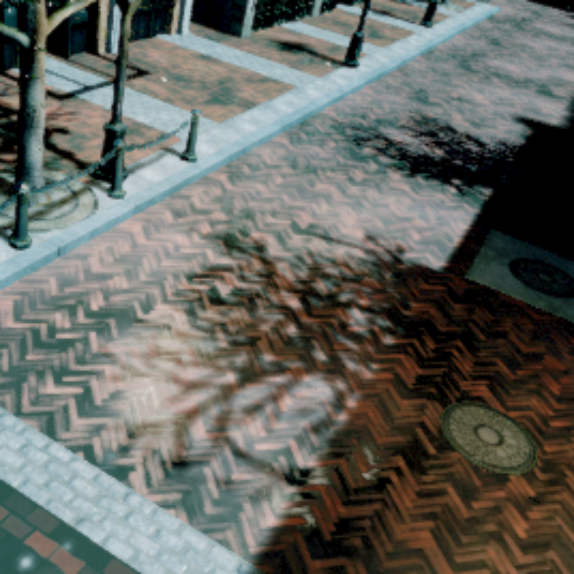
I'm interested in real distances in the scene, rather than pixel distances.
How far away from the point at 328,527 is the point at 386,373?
8.12 ft

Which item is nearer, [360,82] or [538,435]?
[538,435]

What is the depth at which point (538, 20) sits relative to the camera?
1300 inches

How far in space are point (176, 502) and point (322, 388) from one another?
2338 millimetres

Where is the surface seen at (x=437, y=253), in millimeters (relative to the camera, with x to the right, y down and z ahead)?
(2278, -500, 11027)

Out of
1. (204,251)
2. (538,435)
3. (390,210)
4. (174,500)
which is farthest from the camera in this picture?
(390,210)

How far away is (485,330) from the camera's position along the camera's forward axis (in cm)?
945

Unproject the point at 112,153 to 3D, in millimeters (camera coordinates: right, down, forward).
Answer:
(-2478, -1868, 9431)

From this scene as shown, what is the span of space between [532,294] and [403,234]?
2106mm

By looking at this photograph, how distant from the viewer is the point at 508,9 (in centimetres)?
3397

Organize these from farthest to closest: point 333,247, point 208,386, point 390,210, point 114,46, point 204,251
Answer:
point 114,46 > point 390,210 > point 333,247 > point 204,251 > point 208,386

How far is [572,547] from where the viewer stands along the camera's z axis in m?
6.63

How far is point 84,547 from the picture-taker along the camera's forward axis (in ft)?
17.2

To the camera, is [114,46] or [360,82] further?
[360,82]

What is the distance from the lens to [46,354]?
695 cm

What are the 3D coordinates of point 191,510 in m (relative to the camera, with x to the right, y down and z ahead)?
(-0.84, 1.94, 5.81)

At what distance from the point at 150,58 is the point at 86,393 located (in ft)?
36.5

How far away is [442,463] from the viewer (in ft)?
23.3

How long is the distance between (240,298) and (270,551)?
366 cm

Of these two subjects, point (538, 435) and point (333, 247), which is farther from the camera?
point (333, 247)

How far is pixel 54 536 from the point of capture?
206 inches

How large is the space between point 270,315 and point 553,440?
11.3 feet

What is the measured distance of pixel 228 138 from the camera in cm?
1269
